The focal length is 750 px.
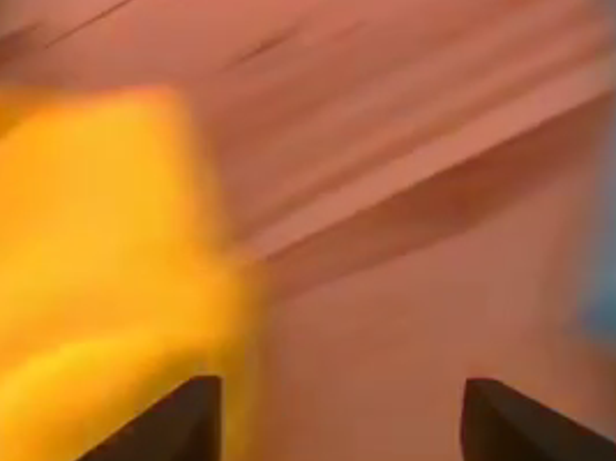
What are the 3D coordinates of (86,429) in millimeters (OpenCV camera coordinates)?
(-45, 41, 149)

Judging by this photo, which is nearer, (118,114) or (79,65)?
(118,114)

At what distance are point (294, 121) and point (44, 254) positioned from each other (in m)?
0.072

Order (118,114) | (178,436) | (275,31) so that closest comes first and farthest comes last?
(178,436) → (118,114) → (275,31)

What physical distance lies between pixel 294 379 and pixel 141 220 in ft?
0.177

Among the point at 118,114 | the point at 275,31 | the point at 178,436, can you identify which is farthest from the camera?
the point at 275,31

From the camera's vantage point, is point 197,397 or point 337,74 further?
point 337,74

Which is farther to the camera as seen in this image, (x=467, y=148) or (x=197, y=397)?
(x=467, y=148)

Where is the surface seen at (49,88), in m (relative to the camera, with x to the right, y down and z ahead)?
(-0.071, -0.038, 0.204)

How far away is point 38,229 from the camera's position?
173 millimetres

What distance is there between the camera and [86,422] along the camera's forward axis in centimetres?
14.9

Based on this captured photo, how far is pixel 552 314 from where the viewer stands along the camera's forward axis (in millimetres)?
182

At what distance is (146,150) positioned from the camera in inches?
7.02

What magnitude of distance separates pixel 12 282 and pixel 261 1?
10.0cm

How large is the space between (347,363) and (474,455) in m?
0.084

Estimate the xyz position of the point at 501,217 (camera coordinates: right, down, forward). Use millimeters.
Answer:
(48, -3, 188)

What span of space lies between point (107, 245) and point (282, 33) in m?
0.078

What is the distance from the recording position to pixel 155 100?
18.4cm

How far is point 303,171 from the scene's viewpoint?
7.70 inches

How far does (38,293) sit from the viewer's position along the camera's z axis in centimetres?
16.5

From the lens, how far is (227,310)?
6.34 inches

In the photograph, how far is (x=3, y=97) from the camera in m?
0.194

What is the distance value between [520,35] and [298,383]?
10.7 cm
